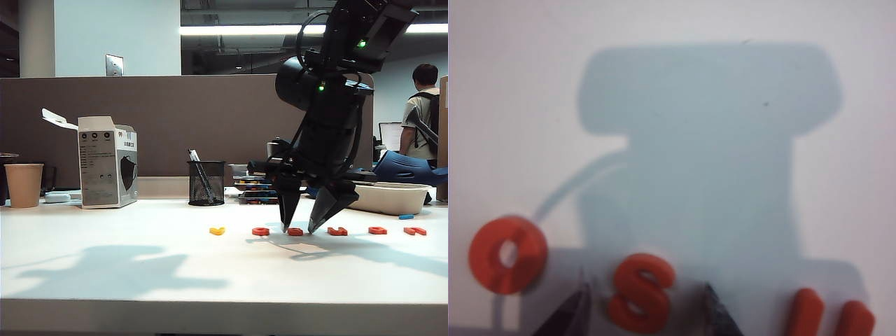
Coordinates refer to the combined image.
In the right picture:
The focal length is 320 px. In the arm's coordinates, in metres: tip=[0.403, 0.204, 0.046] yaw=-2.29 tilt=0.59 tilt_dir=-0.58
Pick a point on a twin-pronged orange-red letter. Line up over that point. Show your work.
Twin-pronged orange-red letter: pixel (806, 314)
Spot straight below the gripper: (648, 286)
Gap right in the picture ≈ 0.048 m
Gap up in the picture ≈ -0.007 m
Picture right, in the arm's axes = (cos(yaw), sin(yaw)) = (cos(-2.29), sin(-2.29)) = (-0.659, -0.752)
Picture up, in the arm's axes = (-sin(yaw), cos(yaw)) = (0.752, -0.659)
Move = gap right × picture right + gap up × picture up = 0.048 × (-0.659, -0.752) + (-0.007) × (0.752, -0.659) = (-0.037, -0.031) m
Goal = tip + move = (0.403, 0.204) + (-0.037, -0.031) = (0.366, 0.173) m
Distance to move = √((-0.037)² + (-0.031)²) = 0.048 m
Lined up before moving (within 0.02 m)? 0.048 ≥ 0.02, so no
